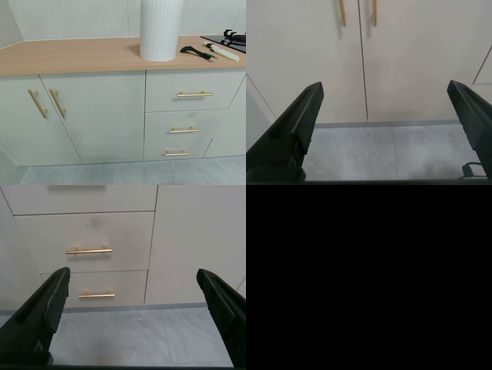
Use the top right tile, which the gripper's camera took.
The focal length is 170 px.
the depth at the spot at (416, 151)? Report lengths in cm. around 76.7 centimetres
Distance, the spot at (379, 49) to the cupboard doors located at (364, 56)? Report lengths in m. around 0.051 metres
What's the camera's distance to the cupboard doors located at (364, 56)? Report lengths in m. around 0.527 metres
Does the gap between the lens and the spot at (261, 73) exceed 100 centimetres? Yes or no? no
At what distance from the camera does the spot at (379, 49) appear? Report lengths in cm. around 51.0 centimetres
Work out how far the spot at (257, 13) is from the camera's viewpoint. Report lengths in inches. around 17.4 inches
